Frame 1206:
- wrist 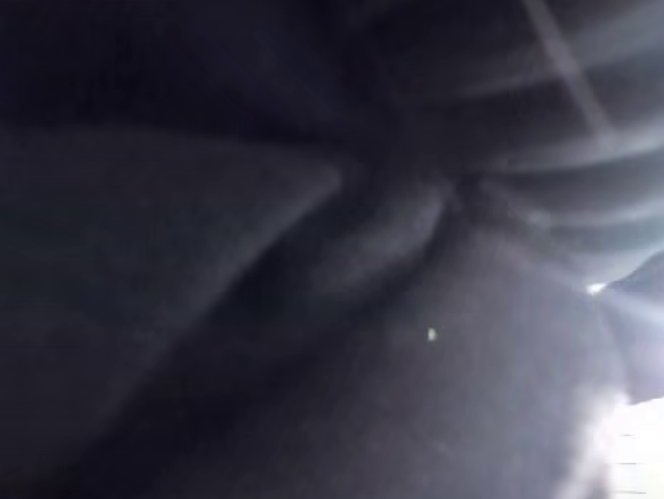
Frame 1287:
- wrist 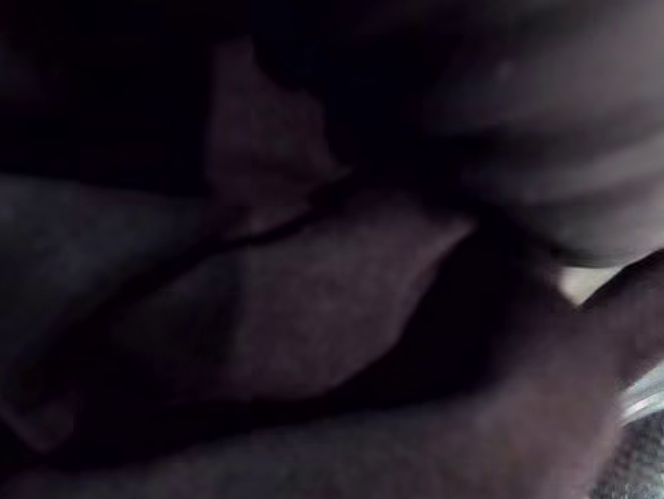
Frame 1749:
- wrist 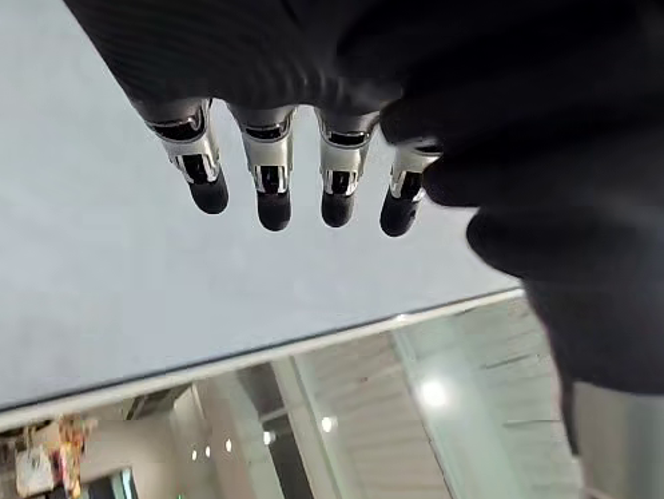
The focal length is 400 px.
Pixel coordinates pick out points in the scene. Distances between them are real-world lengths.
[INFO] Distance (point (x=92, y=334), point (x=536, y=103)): 43.9 cm
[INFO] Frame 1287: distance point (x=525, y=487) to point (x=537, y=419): 1.0 cm
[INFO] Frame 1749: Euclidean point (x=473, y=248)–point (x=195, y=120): 8.7 cm
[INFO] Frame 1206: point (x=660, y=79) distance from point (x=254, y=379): 8.3 cm
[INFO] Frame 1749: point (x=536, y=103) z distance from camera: 5.7 cm
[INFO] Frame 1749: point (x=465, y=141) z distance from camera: 6.8 cm
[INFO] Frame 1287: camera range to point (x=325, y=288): 6.3 cm
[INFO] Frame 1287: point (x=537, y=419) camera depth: 6.2 cm
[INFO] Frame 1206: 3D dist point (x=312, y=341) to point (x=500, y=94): 5.2 cm
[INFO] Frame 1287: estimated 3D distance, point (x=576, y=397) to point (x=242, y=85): 8.1 cm
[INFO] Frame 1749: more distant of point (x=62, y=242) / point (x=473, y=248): point (x=62, y=242)
